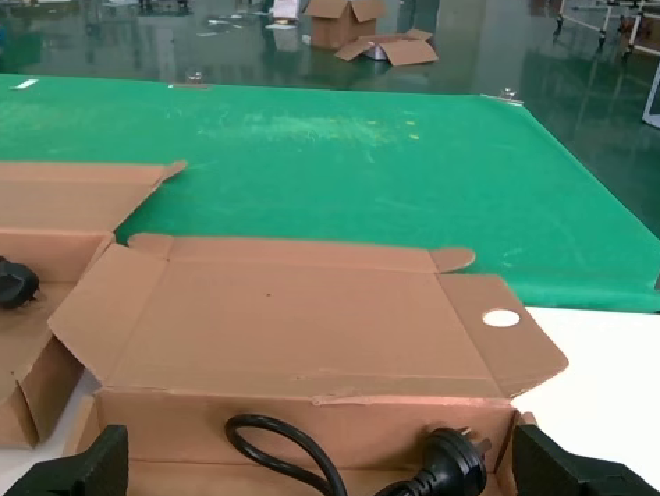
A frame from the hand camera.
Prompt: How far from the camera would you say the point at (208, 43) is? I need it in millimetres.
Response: 3979 mm

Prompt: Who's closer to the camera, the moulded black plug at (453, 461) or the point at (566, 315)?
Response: the moulded black plug at (453, 461)

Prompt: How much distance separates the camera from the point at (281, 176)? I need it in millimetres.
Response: 642 mm

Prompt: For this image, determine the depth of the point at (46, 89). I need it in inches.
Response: 34.9 in

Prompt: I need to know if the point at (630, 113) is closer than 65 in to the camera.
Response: no

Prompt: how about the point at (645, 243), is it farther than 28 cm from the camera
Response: yes

